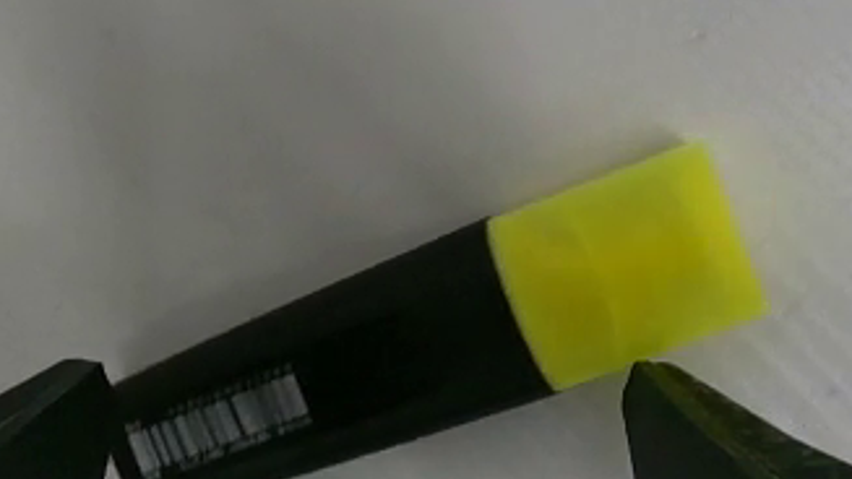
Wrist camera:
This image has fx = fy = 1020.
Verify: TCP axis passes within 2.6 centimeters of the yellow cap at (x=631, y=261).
no
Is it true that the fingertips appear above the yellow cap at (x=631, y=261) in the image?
no
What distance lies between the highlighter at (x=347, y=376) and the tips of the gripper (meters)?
roughly 0.004 meters
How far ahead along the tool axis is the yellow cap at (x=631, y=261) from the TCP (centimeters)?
roughly 0.8 centimeters
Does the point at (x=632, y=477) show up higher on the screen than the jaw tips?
no
